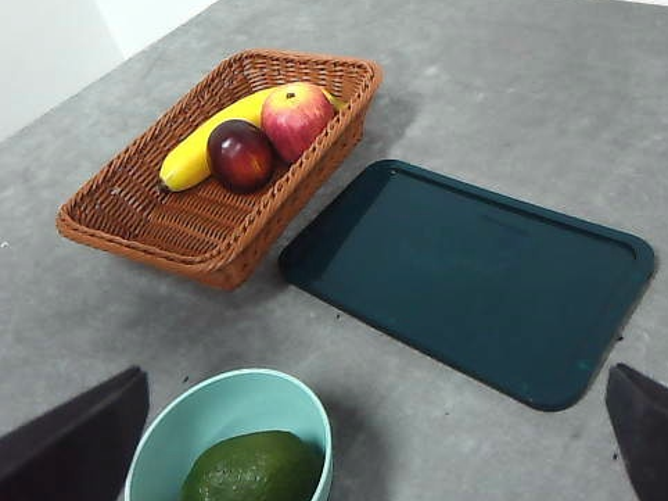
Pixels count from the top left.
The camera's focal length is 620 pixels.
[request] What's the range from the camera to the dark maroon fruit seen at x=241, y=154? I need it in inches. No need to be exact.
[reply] 22
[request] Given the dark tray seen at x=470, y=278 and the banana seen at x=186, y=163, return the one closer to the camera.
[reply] dark tray
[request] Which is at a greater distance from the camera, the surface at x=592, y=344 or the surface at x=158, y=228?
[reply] surface at x=158, y=228
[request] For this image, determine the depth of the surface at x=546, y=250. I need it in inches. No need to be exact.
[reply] 19
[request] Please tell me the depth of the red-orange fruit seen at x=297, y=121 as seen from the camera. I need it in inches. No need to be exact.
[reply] 22
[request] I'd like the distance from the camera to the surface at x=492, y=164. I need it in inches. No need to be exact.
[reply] 22
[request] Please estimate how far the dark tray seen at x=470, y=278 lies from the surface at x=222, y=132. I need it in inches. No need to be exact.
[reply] 10
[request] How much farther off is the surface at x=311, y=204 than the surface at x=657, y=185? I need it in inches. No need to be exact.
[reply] 3
